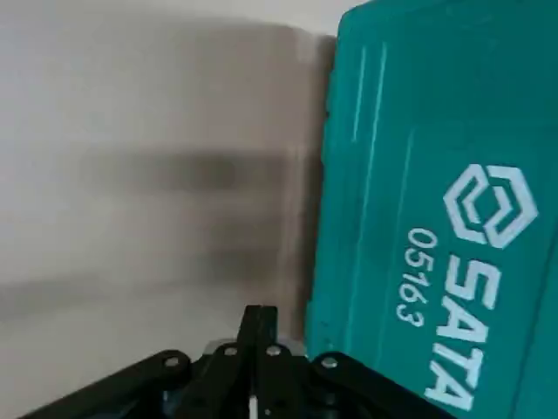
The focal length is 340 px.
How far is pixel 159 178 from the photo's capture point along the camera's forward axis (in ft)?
0.809

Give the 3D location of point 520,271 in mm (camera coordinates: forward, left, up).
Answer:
(170, -122, -29)

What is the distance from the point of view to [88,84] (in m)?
0.210

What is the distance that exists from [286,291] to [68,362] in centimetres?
18.6

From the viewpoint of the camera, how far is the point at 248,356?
0.383 feet

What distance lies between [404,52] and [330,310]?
0.648 ft

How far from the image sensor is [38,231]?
21.3cm

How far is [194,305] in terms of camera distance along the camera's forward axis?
0.284 m

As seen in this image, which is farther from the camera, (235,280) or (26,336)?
(235,280)

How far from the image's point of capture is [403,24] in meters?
0.206

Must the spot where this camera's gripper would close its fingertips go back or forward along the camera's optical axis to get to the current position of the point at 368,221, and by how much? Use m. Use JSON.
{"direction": "forward", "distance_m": 0.084}

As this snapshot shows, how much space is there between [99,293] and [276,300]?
157 millimetres

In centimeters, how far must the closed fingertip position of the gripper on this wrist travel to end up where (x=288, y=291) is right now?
18.3

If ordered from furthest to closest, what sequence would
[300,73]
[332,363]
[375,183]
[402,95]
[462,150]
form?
[300,73], [375,183], [402,95], [462,150], [332,363]

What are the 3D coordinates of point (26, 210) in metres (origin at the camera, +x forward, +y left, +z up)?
(0.207, 0.157, 0.002)

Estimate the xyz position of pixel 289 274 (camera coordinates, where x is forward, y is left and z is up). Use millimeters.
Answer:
(332, -8, -59)

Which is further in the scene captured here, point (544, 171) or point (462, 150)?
point (462, 150)

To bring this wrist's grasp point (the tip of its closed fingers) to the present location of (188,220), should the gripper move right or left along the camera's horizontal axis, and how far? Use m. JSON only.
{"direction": "left", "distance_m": 0.064}

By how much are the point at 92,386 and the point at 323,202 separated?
0.223m

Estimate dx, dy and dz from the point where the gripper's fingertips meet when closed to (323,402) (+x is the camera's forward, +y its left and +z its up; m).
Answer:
(-0.055, -0.021, -0.006)

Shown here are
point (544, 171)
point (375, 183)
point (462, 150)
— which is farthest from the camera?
point (375, 183)

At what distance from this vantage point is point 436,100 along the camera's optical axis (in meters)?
0.194

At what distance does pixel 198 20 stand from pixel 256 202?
14.5 cm

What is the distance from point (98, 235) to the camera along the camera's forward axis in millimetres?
232

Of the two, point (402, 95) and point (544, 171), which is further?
point (402, 95)

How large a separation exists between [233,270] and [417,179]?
0.556 feet

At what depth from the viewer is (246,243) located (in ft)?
0.979
